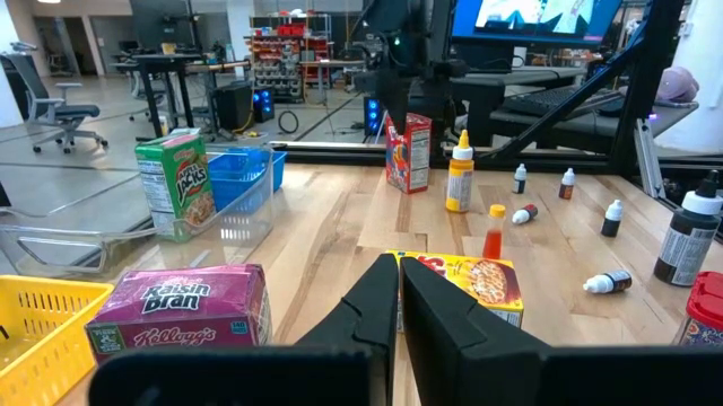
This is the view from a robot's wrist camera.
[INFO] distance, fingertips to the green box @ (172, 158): 422 millimetres
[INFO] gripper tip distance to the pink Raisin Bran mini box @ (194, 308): 118 millimetres
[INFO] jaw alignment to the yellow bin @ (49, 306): 297 millimetres to the left, then 142 millimetres down
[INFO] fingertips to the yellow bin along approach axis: 180 millimetres
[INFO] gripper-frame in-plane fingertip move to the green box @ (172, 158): 246 millimetres to the left, then 41 millimetres down
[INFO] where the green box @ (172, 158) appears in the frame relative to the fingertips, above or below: above
